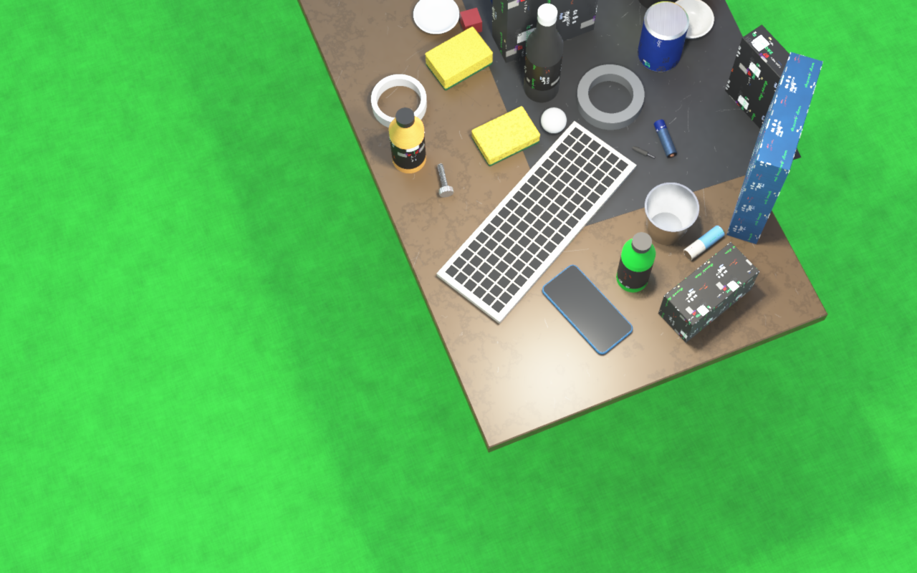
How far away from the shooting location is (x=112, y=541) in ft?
9.49

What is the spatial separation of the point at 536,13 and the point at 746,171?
17.06 inches

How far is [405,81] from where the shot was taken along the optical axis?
239.4 cm

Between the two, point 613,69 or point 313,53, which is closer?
point 613,69

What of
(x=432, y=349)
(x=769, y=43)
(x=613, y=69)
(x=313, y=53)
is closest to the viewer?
(x=769, y=43)

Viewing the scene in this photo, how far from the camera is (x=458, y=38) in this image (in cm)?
240.0

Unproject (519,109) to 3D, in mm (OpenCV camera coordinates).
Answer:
(102, -296, 2359)

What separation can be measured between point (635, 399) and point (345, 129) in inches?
35.66

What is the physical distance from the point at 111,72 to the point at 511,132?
1340 millimetres

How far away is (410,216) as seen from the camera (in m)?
2.32

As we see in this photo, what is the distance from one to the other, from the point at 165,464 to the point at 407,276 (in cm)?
65.5

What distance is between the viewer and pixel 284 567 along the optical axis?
286.7 centimetres

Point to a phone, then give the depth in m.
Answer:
[587, 309], 2.245 m

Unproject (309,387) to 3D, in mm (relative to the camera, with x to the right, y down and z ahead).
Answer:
(-316, 216, 3009)

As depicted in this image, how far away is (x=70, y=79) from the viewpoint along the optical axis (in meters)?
3.30

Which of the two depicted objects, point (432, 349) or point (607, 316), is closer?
point (607, 316)

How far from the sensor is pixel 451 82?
239.0 centimetres

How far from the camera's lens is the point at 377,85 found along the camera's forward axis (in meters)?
2.38
